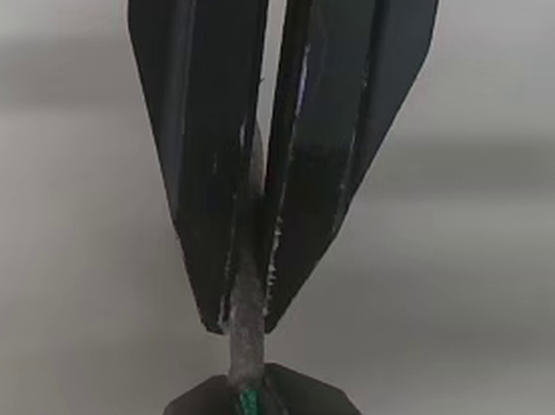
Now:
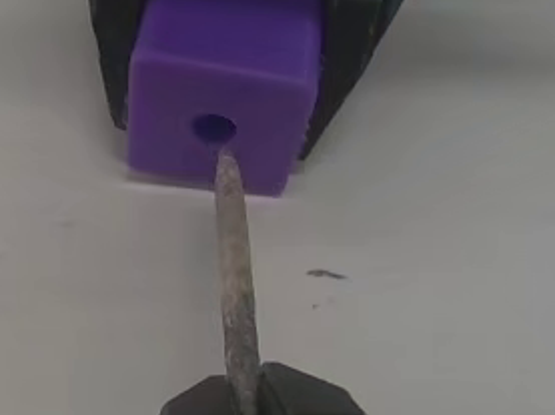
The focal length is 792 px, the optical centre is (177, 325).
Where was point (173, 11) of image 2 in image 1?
moved
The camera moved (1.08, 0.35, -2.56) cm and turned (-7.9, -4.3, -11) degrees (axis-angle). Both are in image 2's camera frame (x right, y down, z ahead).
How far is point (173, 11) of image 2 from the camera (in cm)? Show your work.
Match in image 1: it moved, so can't triangulate
Depth ~ 12.8 cm
